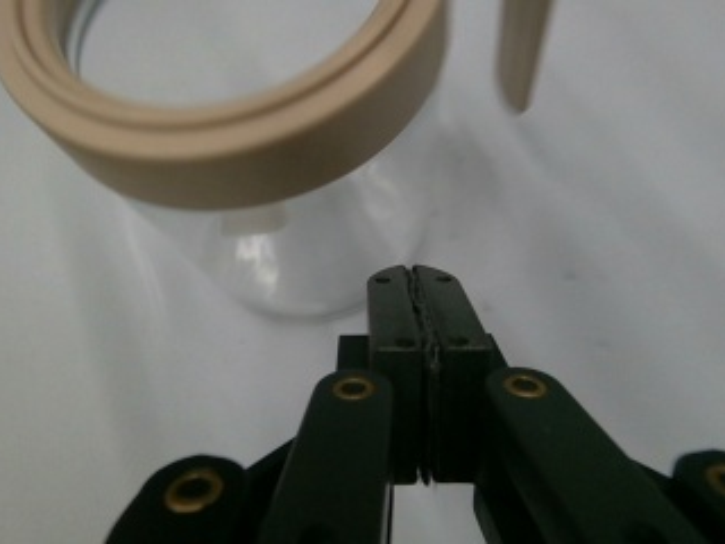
1. For this image, is the point at (x=293, y=395) less than 400 millimeters away from the camera?
yes
2. The point at (x=458, y=495) and the point at (x=46, y=193): which one is nearer to the camera?
the point at (x=458, y=495)
3. the point at (x=538, y=302) or the point at (x=50, y=245) nearer to camera
the point at (x=538, y=302)
